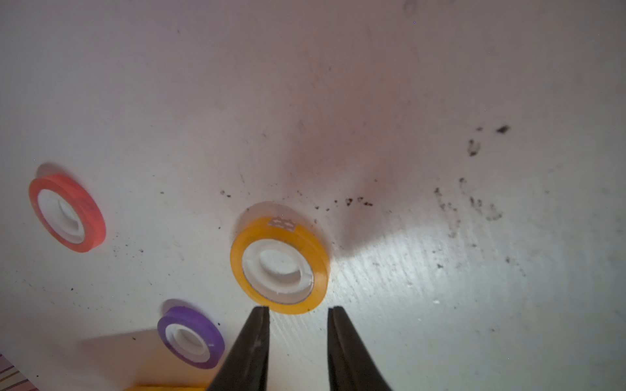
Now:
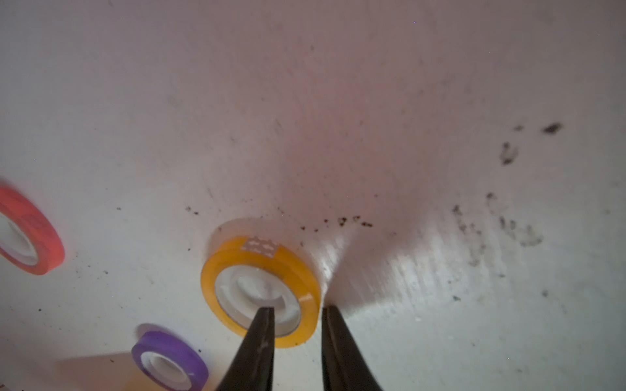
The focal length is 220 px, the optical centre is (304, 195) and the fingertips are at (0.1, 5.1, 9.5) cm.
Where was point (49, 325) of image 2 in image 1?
[78, 304]
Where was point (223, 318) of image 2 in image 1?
[246, 288]
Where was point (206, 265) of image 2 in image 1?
[236, 240]
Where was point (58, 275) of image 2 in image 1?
[96, 254]
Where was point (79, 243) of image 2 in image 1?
[120, 224]
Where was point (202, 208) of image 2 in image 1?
[234, 192]
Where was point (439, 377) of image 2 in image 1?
[427, 339]
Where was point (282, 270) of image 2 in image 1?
[300, 243]
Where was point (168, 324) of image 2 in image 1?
[193, 299]
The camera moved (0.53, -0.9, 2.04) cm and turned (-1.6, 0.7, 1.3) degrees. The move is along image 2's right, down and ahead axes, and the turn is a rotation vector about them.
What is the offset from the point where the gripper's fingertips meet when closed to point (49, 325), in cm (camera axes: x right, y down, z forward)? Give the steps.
Same point in image 1: (78, 304)
Lens distortion: small
Corrected for the turn = (78, 304) rotated by (1.6, -0.7, -1.3) degrees = (78, 303)
Parallax in x = 78 - 49 = 29 px
Pixels from centre = 78 - 304 = -226 px
Depth = (focal length * move right - pixels from centre * move ahead) / parallax = (220 * 0.53 - (-226) * 2.04) / 29 = (116.6 - (-461.04)) / 29 = 577.64 / 29 = 19.9 cm
Right of the camera: about -23.2 cm
Down from the camera: about 11.1 cm
From the fingertips = (right, down, depth) - fingertips = (-23.2, 11.1, 19.9) - (0.1, 5.1, 9.5) = (-23.3, 6.0, 10.4) cm
Would closing now pinch that exact spot? no
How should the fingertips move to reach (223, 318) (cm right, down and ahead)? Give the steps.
Same point in image 1: (246, 288)
Lens distortion: small
Corrected for the turn = (246, 288) rotated by (1.6, -0.7, -1.3) degrees = (246, 282)
Parallax in y = 282 - 318 = -36 px
Pixels from centre = 282 - 195 = 87 px
Depth = (focal length * move down - pixels from centre * move ahead) / parallax = (220 * (-0.9) - 87 * 2.04) / (-36) = (-198 - 177.48) / (-36) = -375.48 / (-36) = 10.4 cm
Right of the camera: about -3.8 cm
Down from the camera: about 5.4 cm
From the fingertips = (right, down, depth) - fingertips = (-3.8, 5.4, 10.4) - (0.1, 5.1, 9.5) = (-3.9, 0.3, 0.9) cm
Would closing now pinch that exact spot? maybe
